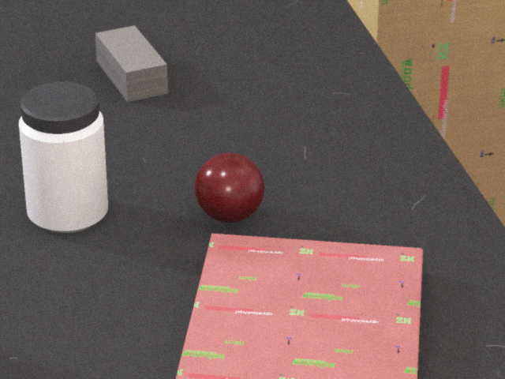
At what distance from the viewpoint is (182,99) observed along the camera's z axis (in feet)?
4.692

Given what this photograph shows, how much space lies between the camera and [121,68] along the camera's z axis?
55.95 inches

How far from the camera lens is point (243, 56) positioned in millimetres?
1503

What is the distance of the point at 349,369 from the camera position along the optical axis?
1.068m

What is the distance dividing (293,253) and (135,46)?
35.7cm

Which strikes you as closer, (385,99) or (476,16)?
(385,99)

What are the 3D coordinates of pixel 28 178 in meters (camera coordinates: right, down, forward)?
(-0.179, -0.009, 1.227)

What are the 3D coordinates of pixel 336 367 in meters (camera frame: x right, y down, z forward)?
(0.058, 0.124, 1.069)

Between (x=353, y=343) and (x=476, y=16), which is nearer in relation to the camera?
(x=353, y=343)

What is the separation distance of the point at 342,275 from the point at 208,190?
0.139 metres

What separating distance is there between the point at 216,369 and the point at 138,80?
0.426m

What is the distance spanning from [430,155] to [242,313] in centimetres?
30.6

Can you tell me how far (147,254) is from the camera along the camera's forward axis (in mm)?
1221

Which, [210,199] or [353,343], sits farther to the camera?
[210,199]

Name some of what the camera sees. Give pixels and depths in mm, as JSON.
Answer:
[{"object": "ball", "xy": [230, 187], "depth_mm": 1223}, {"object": "jar", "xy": [63, 156], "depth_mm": 1200}]

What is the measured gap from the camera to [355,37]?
153.7 centimetres

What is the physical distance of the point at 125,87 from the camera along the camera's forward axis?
4.668ft

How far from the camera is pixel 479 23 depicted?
2227mm
